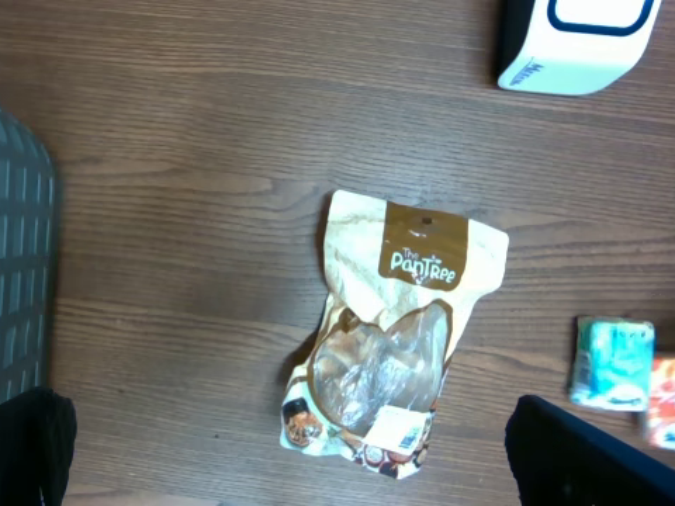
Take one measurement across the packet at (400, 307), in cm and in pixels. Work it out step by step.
Physical size ≈ 21.3 cm
Opposite edges: (363, 465), (424, 210)
Size in the image = √((424 − 363)² + (465 − 210)²) = 262 px
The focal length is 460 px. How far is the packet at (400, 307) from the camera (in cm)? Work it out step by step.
Distance from the camera = focal length × physical size / size in the image = 460 × 21.3 / 262 = 37.4 cm
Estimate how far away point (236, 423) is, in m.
0.398
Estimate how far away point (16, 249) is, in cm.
30.7
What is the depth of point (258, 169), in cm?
39.3
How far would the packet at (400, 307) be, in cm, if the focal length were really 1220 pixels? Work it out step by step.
Distance from the camera = focal length × physical size / size in the image = 1220 × 21.3 / 262 = 99.2 cm
